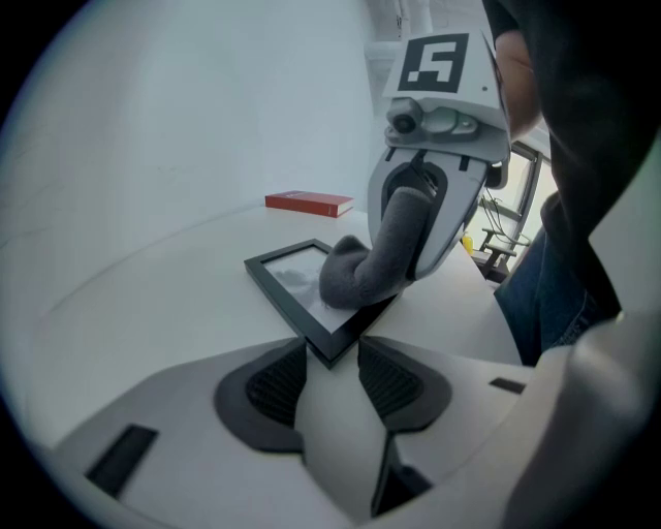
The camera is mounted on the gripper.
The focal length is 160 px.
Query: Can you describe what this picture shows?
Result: A gripper holds a grey cloth against a framed picture, with a book lying behind it, a person standing at the right and another gripper's jaws in the foreground.
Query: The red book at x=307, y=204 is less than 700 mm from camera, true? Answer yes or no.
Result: yes
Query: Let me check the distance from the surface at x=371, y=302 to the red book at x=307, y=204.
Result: 383 mm
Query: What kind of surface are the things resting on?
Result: A plain white tabletop
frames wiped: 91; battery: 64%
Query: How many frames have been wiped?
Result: 91 frames
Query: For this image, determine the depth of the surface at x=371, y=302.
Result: 118 mm
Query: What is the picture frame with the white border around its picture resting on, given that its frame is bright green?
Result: The frame is black, not green, and it is lying on the table.
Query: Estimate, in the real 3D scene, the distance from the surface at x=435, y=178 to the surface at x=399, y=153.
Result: 44 mm
